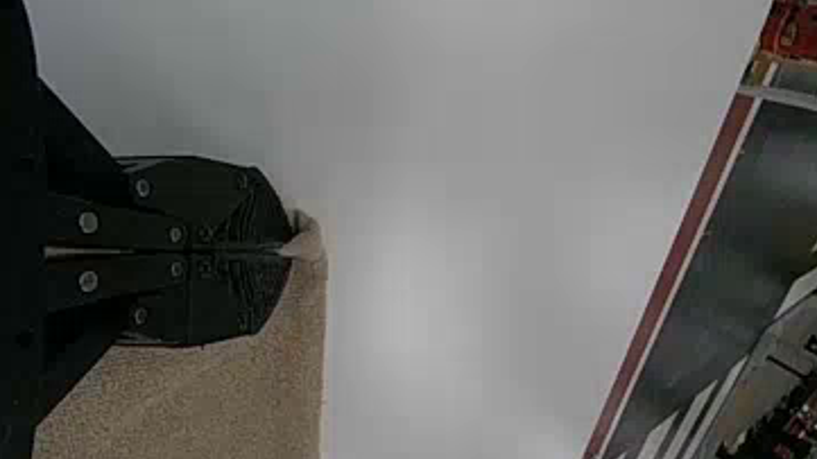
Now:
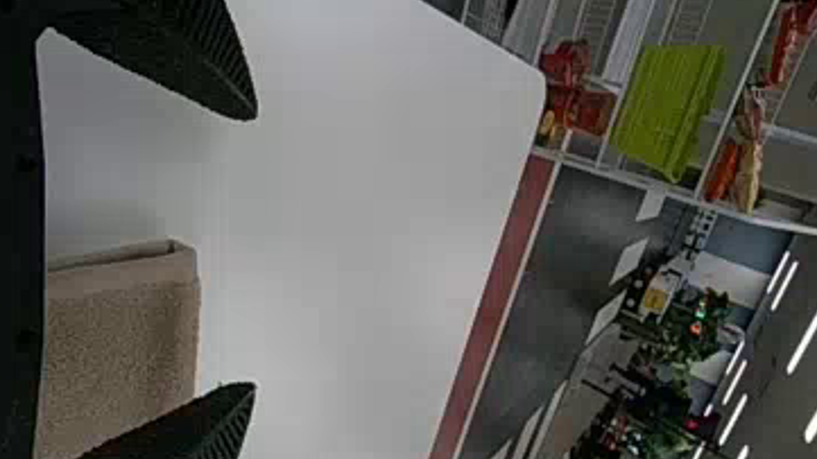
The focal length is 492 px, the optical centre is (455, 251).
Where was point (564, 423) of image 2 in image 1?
[742, 402]
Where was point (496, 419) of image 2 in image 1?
[663, 387]
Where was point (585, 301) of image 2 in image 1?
[778, 269]
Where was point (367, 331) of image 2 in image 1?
[531, 291]
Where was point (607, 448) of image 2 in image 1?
[795, 436]
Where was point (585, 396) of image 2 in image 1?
[770, 375]
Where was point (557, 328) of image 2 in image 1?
[741, 297]
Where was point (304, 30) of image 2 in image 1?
out of view
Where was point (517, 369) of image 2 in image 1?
[689, 338]
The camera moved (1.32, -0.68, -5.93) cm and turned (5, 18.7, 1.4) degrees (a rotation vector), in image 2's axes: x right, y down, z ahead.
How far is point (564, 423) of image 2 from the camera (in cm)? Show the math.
In image 1: (742, 402)
Lens distortion: small
Without the rotation = (742, 402) rotated by (-5, -18.7, -1.4) degrees = (564, 424)
Parallax in y = 424 - 423 = 1 px, too small to triangulate
Depth by eye ≈ 724.9 cm
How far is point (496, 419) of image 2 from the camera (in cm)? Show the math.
In image 1: (663, 387)
Lens distortion: small
Without the rotation = (663, 387) rotated by (-5, -18.7, -1.4) degrees = (498, 419)
Parallax in x = 498 - 496 = 2 px, too small to triangulate
Depth by eye ≈ 415.5 cm
